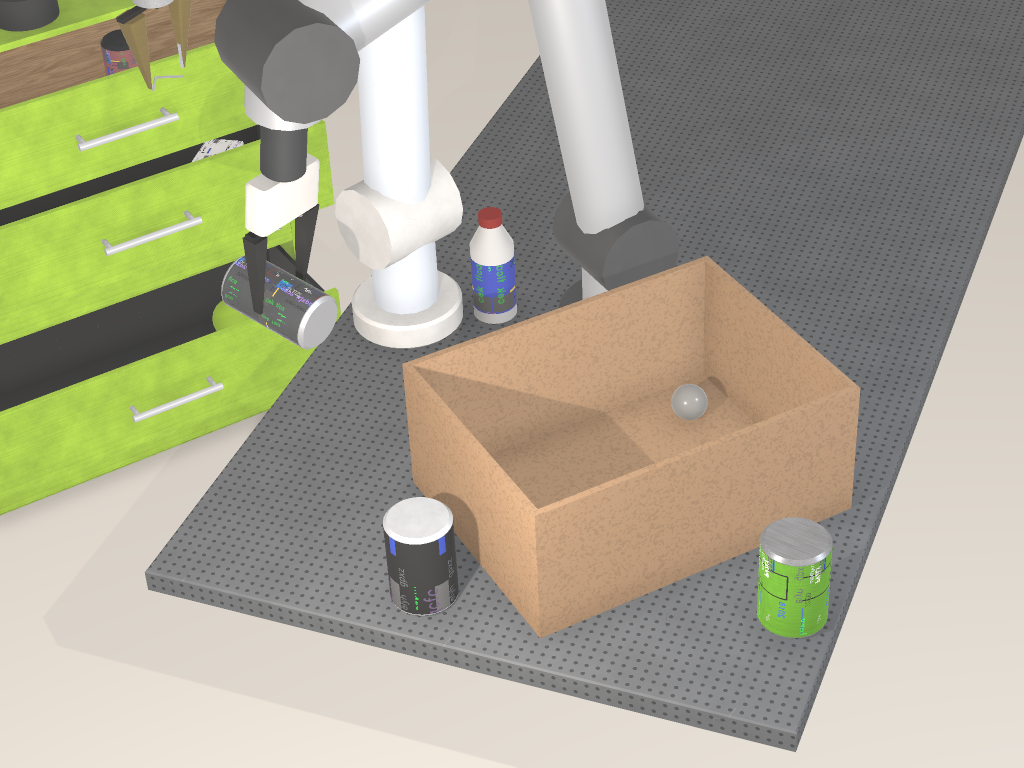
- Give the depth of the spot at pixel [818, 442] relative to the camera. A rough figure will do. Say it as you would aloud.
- Two hundred twenty-three centimetres
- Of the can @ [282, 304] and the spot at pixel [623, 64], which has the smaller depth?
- The can @ [282, 304]
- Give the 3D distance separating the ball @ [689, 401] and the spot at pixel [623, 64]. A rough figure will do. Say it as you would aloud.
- Eighty-nine centimetres
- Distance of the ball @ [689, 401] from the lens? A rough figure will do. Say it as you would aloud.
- Two hundred forty-two centimetres
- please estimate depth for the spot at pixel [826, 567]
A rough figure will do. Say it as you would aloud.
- Two hundred eleven centimetres
